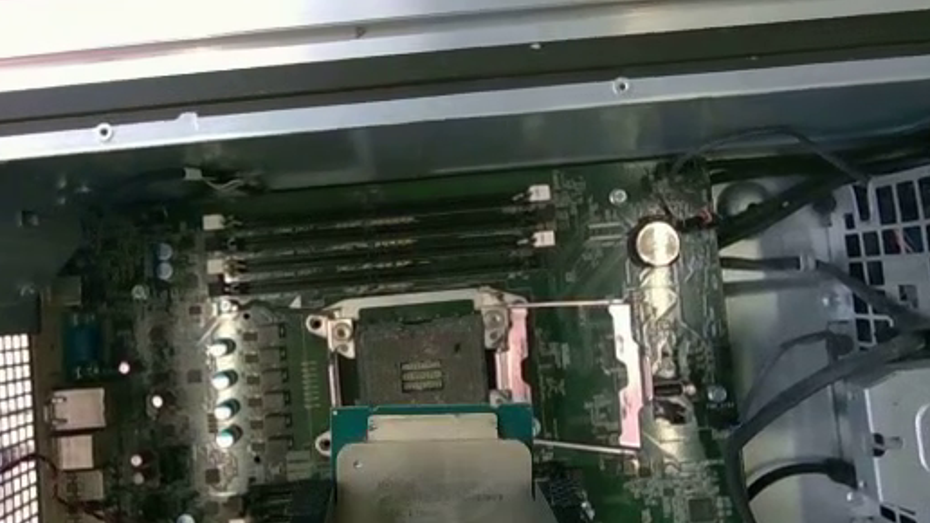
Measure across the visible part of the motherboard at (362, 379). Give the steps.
Real span ≈ 30.3 cm
Edges: (59, 384), (730, 374)
Span in pixels = √((730 - 59)² + (384 - 374)²) = 671 px
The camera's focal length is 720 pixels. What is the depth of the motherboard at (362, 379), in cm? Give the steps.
Depth = focal length · real span / span in pixels = 720 · 30.3 / 671 = 32.5 cm
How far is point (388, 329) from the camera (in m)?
0.33
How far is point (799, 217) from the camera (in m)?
0.35
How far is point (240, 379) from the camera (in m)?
0.33
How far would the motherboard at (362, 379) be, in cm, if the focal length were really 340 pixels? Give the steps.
Depth = focal length · real span / span in pixels = 340 · 30.3 / 671 = 15.4 cm
